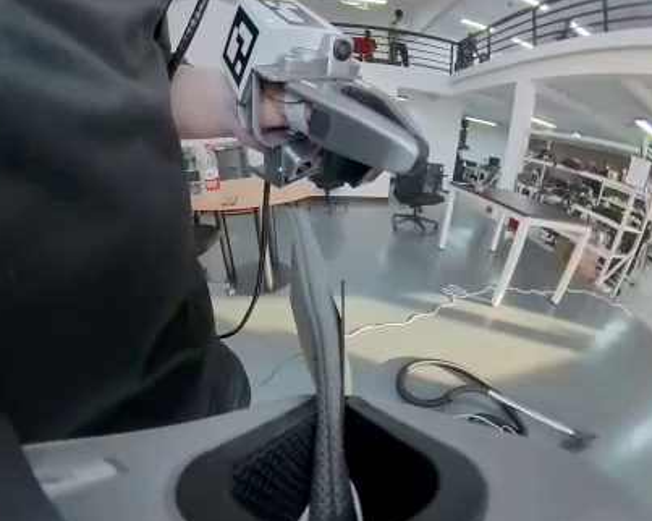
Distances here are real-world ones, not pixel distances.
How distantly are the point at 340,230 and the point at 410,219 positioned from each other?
981 millimetres

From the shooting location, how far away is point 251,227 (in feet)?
9.989

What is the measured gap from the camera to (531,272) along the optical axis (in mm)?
2034

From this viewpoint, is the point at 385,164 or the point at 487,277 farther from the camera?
the point at 487,277

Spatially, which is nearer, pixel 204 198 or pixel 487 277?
pixel 204 198

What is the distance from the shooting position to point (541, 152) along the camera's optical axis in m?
2.663

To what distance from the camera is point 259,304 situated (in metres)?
1.628

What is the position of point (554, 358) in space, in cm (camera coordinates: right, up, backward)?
(139.6, -58.6, -108.3)

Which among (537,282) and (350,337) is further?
(537,282)

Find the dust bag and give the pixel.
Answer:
(313, 326)

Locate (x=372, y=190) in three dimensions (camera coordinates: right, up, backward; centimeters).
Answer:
(83.0, 126.4, -425.2)

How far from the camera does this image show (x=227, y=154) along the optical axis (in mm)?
3069

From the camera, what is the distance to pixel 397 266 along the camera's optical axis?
83.90 inches

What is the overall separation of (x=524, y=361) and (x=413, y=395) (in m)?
0.755

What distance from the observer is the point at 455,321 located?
1.453 meters

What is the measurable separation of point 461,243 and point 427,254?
656mm

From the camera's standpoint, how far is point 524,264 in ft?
7.189

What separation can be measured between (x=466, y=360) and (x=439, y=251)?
1.483 metres
